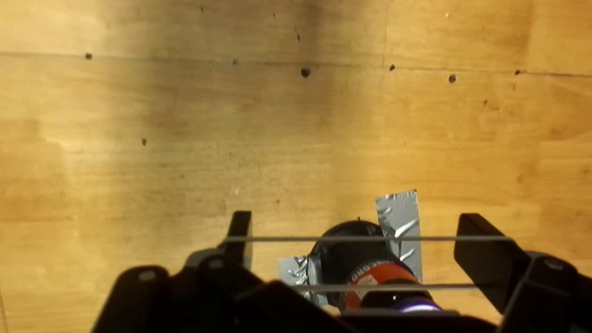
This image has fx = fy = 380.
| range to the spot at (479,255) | 145mm |
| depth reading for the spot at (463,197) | 441mm |
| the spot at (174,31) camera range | 341mm |
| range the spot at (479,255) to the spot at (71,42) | 347mm |
